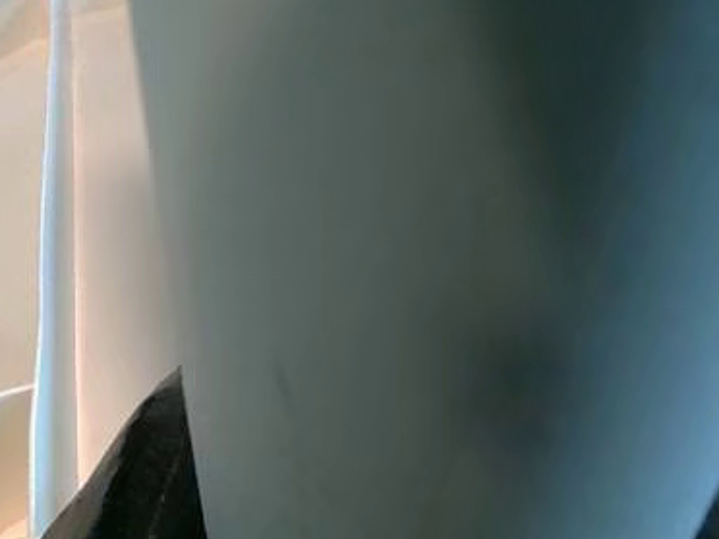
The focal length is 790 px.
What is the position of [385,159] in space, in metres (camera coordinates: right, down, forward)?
(0.001, -0.006, 0.044)

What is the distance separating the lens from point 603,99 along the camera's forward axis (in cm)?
4.1

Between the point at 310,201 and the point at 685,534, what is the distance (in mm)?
37

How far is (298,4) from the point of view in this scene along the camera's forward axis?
41 millimetres

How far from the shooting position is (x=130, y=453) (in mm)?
65

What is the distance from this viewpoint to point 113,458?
0.07 metres

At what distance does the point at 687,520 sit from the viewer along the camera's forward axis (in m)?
0.06

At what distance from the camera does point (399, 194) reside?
4.5 centimetres

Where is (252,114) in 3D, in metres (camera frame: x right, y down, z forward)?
(-0.006, -0.009, 0.046)

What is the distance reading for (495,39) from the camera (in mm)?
40

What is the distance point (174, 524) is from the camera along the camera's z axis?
0.06 metres

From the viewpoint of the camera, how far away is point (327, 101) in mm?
43

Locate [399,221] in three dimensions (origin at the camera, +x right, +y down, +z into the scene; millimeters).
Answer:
(2, -3, 45)

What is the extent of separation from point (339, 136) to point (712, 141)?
0.067 feet
